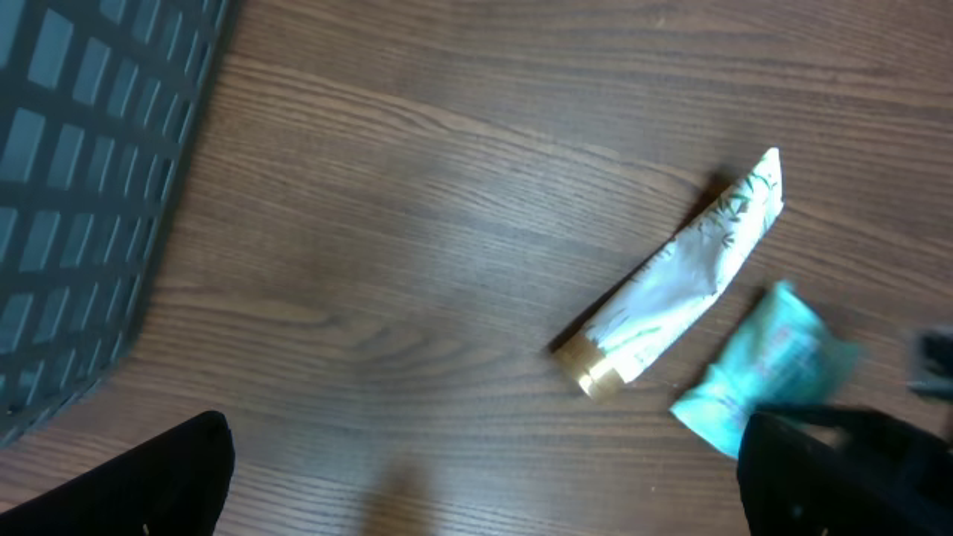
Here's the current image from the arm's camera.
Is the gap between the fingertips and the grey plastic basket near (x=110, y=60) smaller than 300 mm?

yep

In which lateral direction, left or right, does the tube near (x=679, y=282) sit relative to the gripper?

My answer: right.

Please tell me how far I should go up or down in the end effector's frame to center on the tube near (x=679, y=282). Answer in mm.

You'd move 84 mm down.

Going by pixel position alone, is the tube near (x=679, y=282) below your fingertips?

Nope.

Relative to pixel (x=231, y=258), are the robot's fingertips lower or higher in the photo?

In the photo, the robot's fingertips appear lower than pixel (x=231, y=258).

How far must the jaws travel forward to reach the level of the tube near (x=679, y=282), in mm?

Around 229 mm to go.

